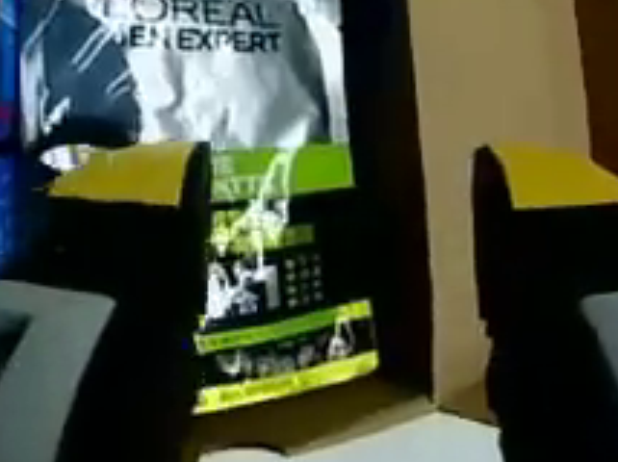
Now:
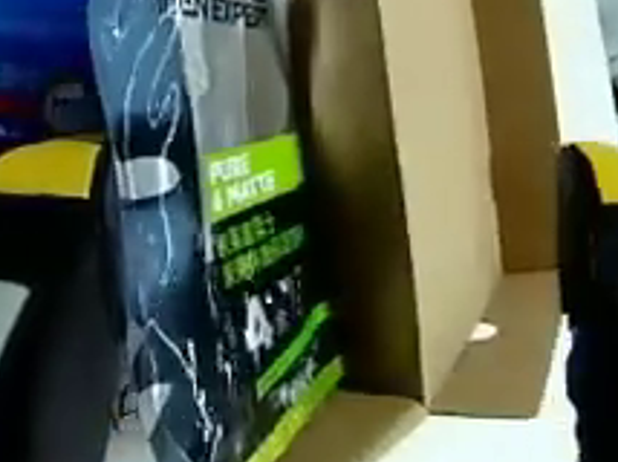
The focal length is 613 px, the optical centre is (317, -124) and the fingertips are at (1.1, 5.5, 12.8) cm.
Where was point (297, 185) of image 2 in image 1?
[339, 187]
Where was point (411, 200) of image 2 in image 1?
[432, 203]
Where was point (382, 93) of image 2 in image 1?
[412, 102]
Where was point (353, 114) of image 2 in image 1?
[395, 120]
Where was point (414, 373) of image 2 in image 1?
[428, 371]
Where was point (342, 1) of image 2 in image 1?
[396, 17]
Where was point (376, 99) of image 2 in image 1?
[411, 107]
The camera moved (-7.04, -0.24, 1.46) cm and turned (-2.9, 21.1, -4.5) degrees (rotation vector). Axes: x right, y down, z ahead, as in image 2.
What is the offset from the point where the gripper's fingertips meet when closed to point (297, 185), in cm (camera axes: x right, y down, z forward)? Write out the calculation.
Match in image 1: (339, 187)
Lens distortion: significant, but it mostly cancels in the depth
Corrected for the turn = (339, 187) rotated by (2.9, -21.1, 4.5) degrees = (83, 159)
Disparity in x = 83 - 297 = -214 px
Pixels from centre = 83 - 317 = -234 px
Depth = (focal length × move right - pixels from centre × move ahead) / disparity = (613 × (-7.04) - (-234) × 1.46) / (-214) = (-4315.52 - (-341.64)) / (-214) = -3973.88 / (-214) = 18.6 cm
Right of the camera ≈ -0.7 cm
Down from the camera ≈ 10.3 cm
Offset = (right, down, depth) - fingertips = (-0.7, 10.3, 18.6) - (1.1, 5.5, 12.8) = (-1.8, 4.8, 5.8) cm
Between the fingers? no
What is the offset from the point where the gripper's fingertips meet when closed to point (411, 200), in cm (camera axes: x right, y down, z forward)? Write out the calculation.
Match in image 1: (432, 203)
Lens distortion: significant, but it mostly cancels in the depth
Corrected for the turn = (432, 203) rotated by (2.9, -21.1, 4.5) degrees = (179, 165)
Disparity in x = 179 - 411 = -232 px
Pixels from centre = 179 - 317 = -138 px
Depth = (focal length × move right - pixels from centre × move ahead) / disparity = (613 × (-7.04) - (-138) × 1.46) / (-232) = (-4315.52 - (-201.48)) / (-232) = -4114.04 / (-232) = 17.7 cm
Right of the camera ≈ 3.1 cm
Down from the camera ≈ 10.5 cm
Offset = (right, down, depth) - fingertips = (3.1, 10.5, 17.7) - (1.1, 5.5, 12.8) = (2.0, 5.0, 4.9) cm
Between the fingers? no
